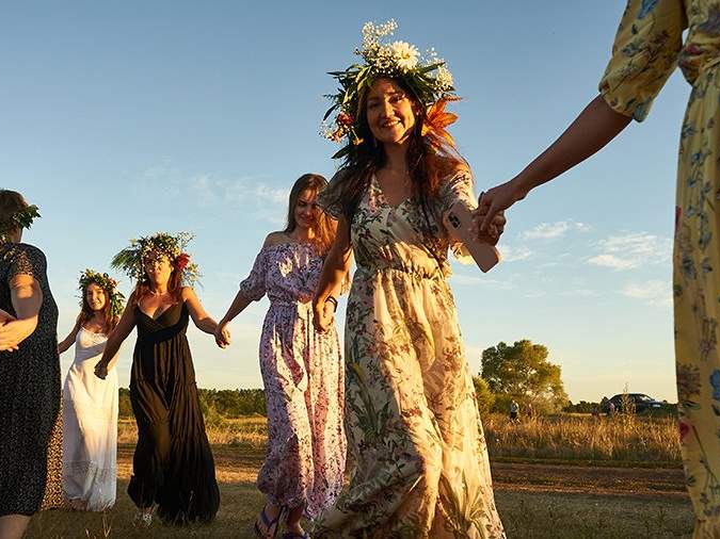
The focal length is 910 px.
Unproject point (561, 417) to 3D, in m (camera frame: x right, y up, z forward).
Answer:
(4.81, -3.52, 21.81)

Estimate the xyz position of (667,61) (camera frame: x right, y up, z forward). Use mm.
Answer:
(820, 557, 2447)

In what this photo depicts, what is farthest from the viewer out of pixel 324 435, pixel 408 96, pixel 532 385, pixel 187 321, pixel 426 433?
pixel 532 385

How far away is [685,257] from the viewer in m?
2.22

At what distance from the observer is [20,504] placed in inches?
213

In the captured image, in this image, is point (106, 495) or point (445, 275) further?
point (106, 495)

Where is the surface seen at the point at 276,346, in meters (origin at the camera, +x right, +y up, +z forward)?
(-0.68, -0.63, 7.38)

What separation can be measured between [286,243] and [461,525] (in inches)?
157

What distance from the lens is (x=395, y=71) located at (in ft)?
16.5

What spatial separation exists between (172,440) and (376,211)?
4.51 m

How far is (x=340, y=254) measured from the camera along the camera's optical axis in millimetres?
5054

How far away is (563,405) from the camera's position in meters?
64.3

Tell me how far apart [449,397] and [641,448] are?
452 inches

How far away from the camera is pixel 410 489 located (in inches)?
162

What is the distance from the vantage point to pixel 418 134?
16.1 feet

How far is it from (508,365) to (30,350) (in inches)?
2642

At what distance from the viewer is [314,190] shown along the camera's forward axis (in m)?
7.63

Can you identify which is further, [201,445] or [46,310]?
[201,445]

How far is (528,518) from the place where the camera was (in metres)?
7.54

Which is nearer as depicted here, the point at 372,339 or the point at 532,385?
the point at 372,339

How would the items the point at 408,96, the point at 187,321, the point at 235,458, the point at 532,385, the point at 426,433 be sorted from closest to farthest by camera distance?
the point at 426,433, the point at 408,96, the point at 187,321, the point at 235,458, the point at 532,385

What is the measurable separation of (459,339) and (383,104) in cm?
136

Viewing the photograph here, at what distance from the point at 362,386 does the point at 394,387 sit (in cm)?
20
